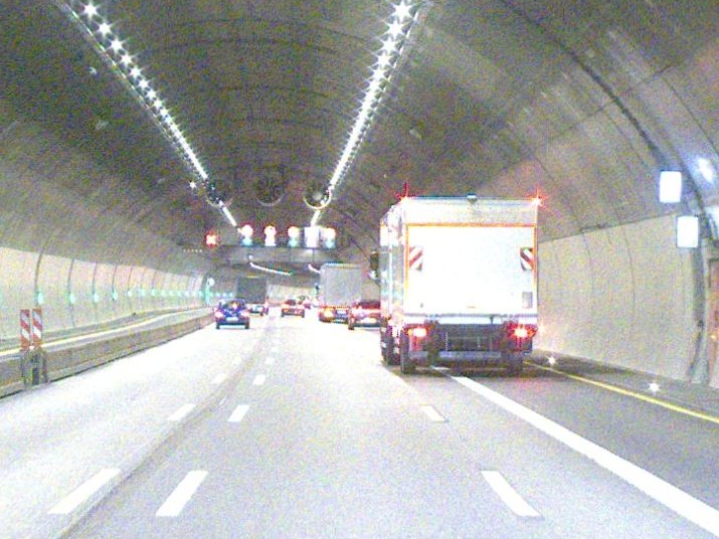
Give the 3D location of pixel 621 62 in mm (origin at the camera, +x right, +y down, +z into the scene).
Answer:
(4459, -3486, 58624)

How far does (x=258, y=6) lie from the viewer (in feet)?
258

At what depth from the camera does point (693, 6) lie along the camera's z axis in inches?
1863

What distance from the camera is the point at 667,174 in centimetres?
6495

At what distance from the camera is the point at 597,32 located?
5794 centimetres

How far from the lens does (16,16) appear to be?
2627 inches

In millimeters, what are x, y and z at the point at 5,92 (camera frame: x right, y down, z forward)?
(-7986, -3979, 77934)

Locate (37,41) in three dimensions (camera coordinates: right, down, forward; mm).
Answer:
(-6776, -4773, 72775)

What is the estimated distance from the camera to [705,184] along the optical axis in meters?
57.9

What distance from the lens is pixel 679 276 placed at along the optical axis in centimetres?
6990

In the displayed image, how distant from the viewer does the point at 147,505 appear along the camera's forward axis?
24.8m

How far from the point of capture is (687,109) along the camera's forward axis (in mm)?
56365
